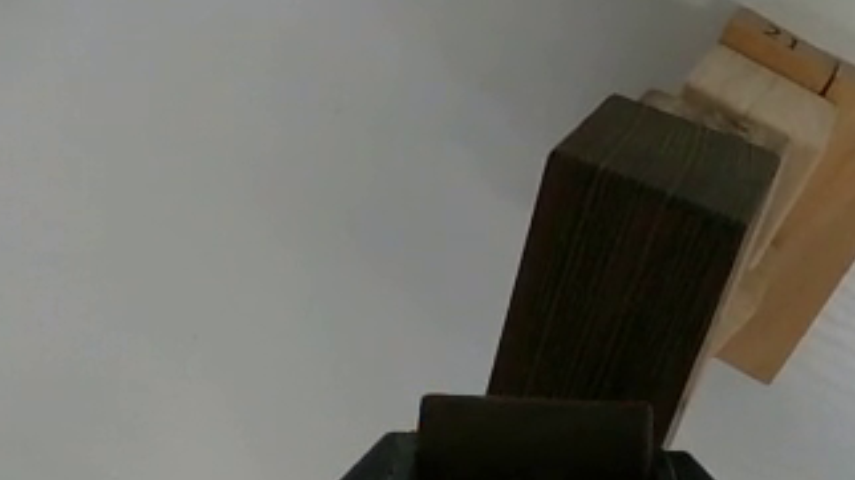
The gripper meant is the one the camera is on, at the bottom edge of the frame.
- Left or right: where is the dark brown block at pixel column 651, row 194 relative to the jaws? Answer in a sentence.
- From the hand's current position, the dark brown block at pixel column 651, row 194 is to the right.
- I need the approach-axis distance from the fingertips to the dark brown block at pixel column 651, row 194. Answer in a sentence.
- The fingertips would draw even with the dark brown block at pixel column 651, row 194 after a forward move of 2.5cm.
